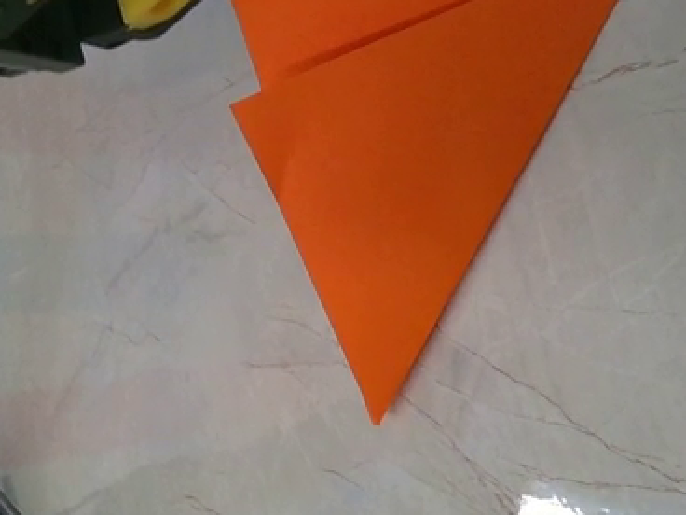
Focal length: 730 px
Which of point (21, 342) or point (368, 277) is the shorter distance from the camera?

point (368, 277)

What's the depth to point (215, 191)? Report lengths in millimeters.

271 mm

Point (84, 183) and point (21, 342): distance? Report lengths in millimeters.

150 mm

